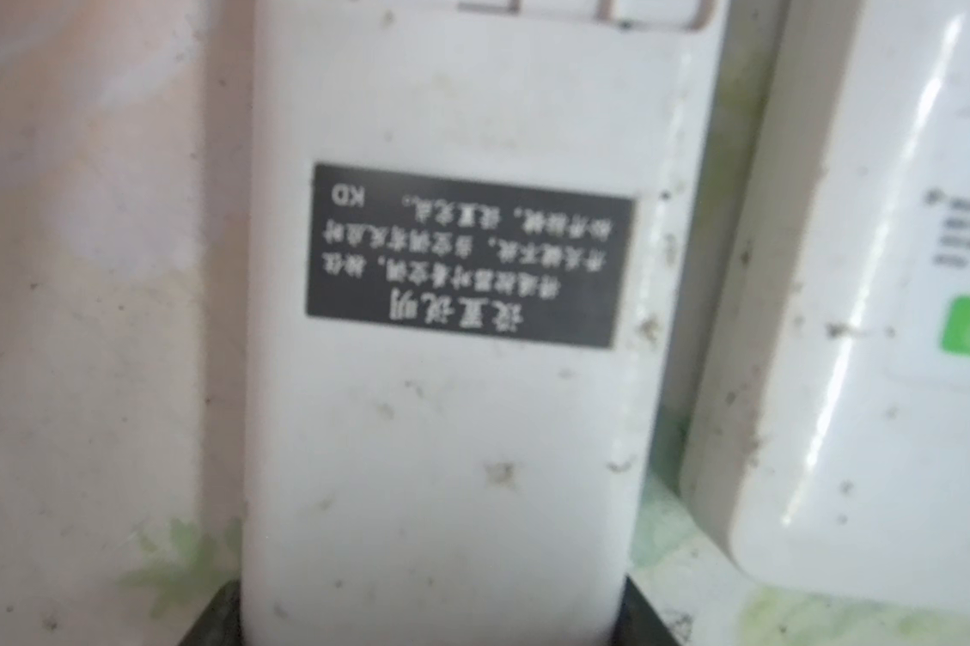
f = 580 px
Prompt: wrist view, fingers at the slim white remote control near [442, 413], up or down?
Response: Needs to go up.

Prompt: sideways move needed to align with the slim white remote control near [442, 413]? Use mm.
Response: Estimate: 3 mm right.

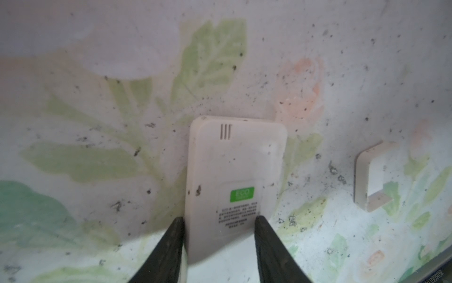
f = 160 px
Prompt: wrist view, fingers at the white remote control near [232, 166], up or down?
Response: Needs to go up.

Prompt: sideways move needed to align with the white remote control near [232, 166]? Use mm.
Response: Estimate: 7 mm right.

